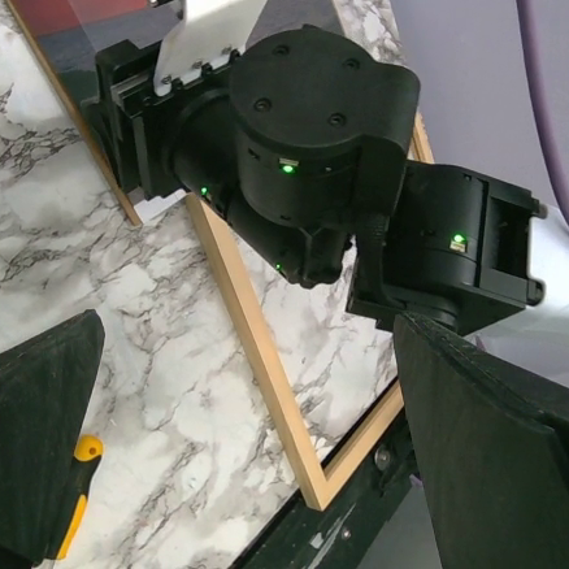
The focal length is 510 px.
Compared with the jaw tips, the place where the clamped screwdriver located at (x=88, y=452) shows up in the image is lower.
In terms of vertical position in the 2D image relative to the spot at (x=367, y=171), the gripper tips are further down.
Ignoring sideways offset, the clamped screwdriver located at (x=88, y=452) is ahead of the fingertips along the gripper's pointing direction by 0.04 m.
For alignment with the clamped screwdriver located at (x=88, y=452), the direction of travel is left.
